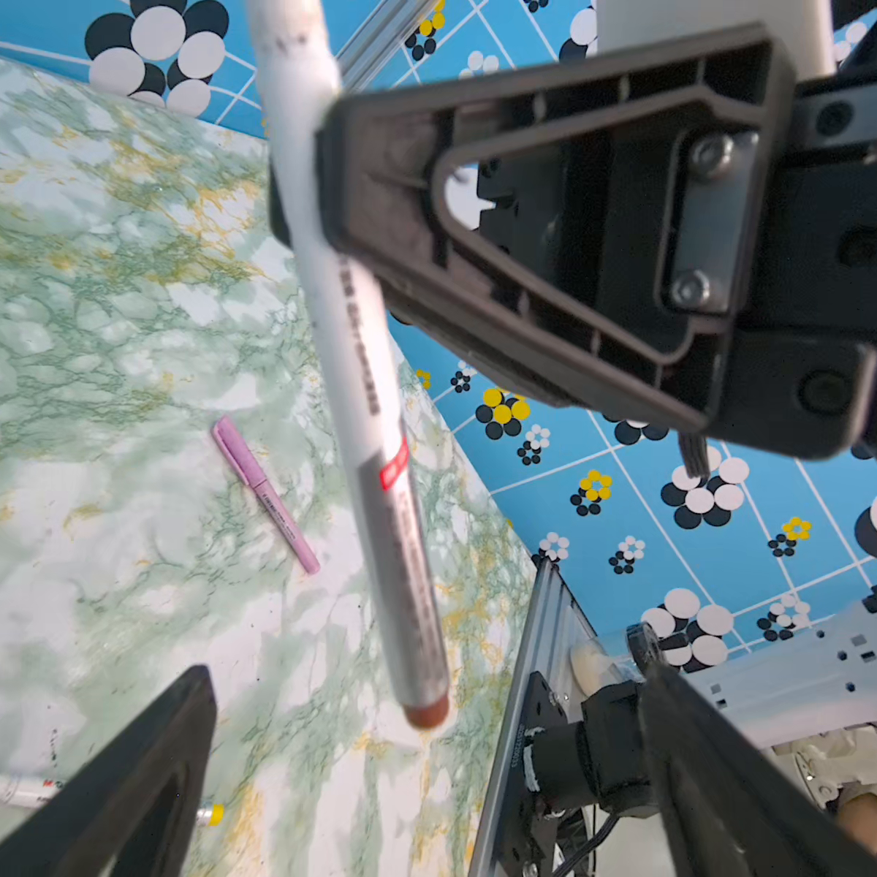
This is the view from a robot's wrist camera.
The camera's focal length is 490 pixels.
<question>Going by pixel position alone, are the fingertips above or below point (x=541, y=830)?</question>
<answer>The fingertips appear above point (x=541, y=830) in the image.</answer>
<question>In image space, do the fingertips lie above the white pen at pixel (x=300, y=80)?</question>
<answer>No.</answer>
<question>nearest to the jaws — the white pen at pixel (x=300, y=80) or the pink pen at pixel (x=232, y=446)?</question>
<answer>The white pen is the nearer one.</answer>
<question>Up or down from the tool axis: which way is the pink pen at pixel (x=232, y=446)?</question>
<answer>Move down.</answer>
